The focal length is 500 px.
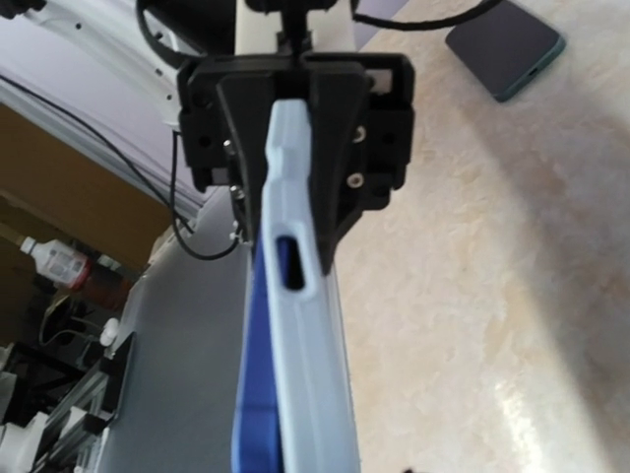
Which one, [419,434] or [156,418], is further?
[156,418]

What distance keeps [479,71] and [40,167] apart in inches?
60.82

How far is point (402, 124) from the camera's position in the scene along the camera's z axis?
211 millimetres

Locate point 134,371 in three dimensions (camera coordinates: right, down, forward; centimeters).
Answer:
(-26.3, 20.2, 71.4)

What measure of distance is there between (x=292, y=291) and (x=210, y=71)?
12.3 centimetres

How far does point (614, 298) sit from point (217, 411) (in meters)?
0.364

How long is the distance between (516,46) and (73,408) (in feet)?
2.801

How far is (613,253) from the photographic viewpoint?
9.14 inches

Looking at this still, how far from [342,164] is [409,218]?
0.228m

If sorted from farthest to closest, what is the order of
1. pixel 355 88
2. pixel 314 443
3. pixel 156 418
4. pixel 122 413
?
pixel 122 413
pixel 156 418
pixel 355 88
pixel 314 443

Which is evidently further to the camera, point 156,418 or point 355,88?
point 156,418

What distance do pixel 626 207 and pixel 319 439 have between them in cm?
23.6

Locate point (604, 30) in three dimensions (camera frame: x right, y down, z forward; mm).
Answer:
(210, -147, 313)

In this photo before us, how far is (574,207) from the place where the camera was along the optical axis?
0.876 feet

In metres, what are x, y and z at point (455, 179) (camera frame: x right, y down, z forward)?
(0.109, -0.043, 0.367)

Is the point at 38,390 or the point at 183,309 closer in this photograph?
the point at 183,309

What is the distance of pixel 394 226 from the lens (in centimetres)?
40.0

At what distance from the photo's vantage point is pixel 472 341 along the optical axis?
278 millimetres

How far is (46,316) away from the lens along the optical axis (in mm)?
3227

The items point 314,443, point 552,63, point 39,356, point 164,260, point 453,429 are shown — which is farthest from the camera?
point 39,356

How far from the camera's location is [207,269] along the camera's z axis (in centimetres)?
68.6

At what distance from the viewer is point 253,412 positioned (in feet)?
0.268

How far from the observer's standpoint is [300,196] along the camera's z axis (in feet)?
0.421
